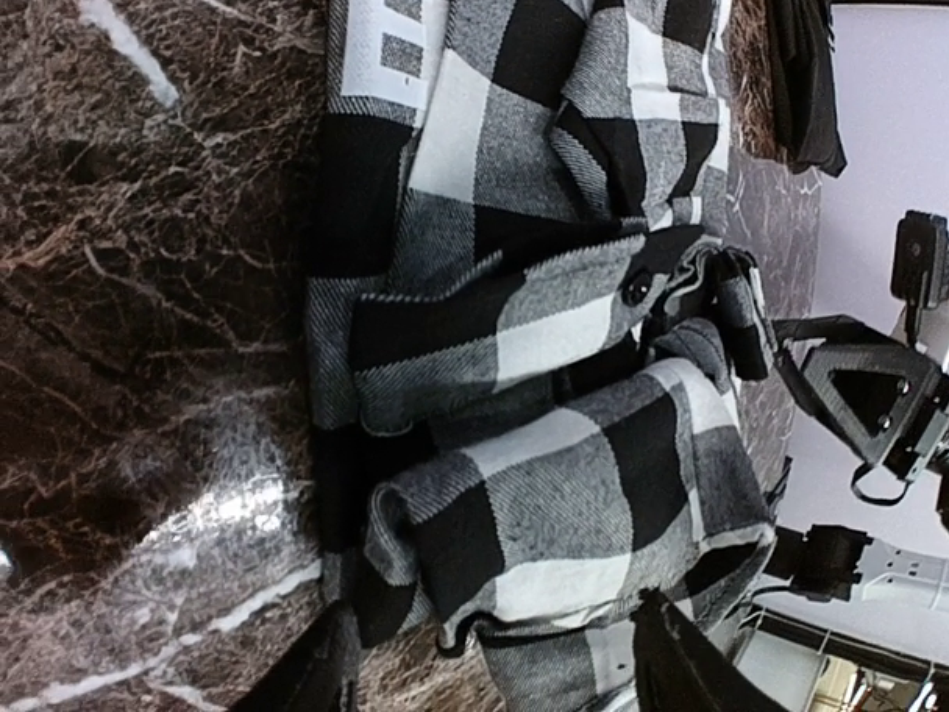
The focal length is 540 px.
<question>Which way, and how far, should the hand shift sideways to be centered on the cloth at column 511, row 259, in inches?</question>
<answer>Right by 0.1 inches</answer>
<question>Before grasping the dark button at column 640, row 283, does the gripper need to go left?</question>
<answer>No</answer>
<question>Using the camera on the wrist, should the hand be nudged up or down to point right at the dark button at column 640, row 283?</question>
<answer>Up</answer>
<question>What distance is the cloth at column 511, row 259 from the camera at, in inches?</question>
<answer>4.8 inches</answer>
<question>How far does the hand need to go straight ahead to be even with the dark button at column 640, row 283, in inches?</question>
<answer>3.2 inches</answer>
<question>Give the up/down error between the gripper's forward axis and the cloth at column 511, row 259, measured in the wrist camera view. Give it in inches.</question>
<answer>Up by 2.1 inches</answer>
